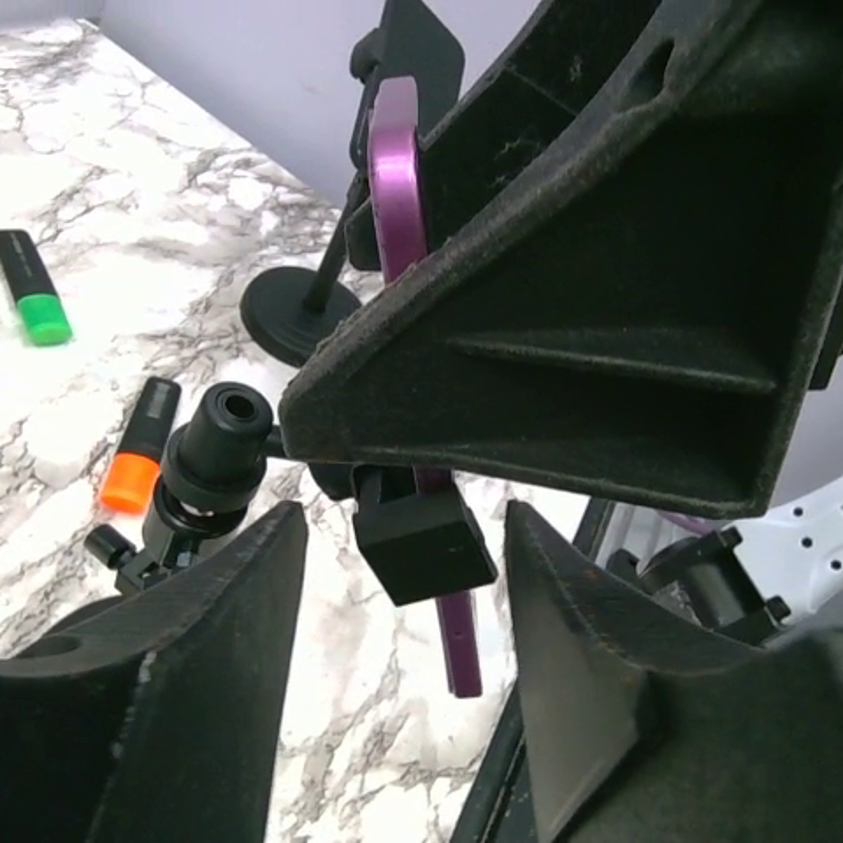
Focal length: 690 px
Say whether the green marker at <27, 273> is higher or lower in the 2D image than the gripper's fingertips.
higher
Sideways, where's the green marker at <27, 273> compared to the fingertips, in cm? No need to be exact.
28 cm to the left
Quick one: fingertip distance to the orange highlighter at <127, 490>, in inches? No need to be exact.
12 in
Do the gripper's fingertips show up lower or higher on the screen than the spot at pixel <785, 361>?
lower
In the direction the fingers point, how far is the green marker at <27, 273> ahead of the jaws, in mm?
308 mm
